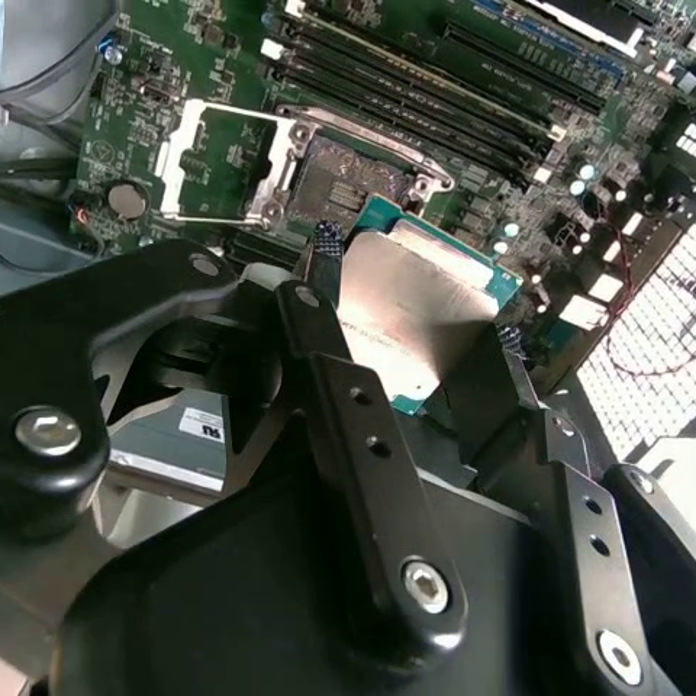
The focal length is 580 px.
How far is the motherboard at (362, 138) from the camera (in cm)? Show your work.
True size ≈ 30.2 cm
Edges: (84, 138), (650, 138)
Size in the image = 650 − 84 = 566 px
Distance from the camera = focal length × true size ÷ size in the image = 580 × 30.2 ÷ 566 = 30.9 cm
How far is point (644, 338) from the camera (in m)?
0.30
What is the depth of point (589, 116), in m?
0.30
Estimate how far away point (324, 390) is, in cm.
8.4
